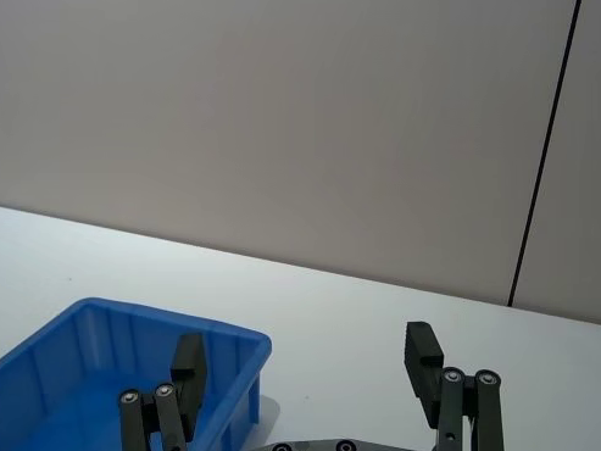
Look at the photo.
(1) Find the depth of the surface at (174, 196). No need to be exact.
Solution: 26 inches
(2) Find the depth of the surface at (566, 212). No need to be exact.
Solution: 20 inches
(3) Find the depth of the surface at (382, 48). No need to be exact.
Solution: 20 inches
